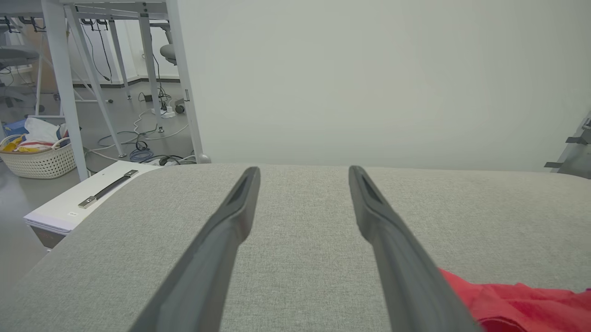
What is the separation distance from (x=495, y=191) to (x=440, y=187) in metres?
0.110

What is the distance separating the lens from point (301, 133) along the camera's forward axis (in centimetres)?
68.7

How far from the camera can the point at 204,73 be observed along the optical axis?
616mm

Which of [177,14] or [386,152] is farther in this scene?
[386,152]

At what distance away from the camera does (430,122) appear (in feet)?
2.132

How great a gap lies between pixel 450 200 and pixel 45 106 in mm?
2876

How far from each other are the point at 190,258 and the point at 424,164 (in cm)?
79.9

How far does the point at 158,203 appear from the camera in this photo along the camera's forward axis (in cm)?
36.6

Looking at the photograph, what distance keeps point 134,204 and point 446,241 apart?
479 millimetres

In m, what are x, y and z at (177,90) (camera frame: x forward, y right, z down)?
(2.221, -1.161, -0.680)

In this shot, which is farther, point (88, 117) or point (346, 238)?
point (88, 117)

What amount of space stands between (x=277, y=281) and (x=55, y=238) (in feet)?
2.453

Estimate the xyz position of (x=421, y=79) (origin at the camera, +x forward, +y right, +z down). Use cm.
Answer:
(59.0, 33.9, -21.1)

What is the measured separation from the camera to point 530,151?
681 millimetres

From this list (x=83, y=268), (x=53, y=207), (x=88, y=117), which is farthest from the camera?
(x=88, y=117)

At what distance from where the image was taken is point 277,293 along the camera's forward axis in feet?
0.778

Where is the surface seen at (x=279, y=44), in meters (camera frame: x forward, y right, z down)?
(0.567, -0.038, -0.290)

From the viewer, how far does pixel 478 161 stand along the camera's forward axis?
0.706 metres

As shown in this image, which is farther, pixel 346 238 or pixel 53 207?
pixel 53 207

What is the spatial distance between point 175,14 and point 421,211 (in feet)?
2.277

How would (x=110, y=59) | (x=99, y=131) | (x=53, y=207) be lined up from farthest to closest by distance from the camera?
(x=110, y=59), (x=99, y=131), (x=53, y=207)

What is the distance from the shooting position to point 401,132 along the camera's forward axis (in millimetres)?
669

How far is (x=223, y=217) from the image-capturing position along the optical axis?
7.5 centimetres
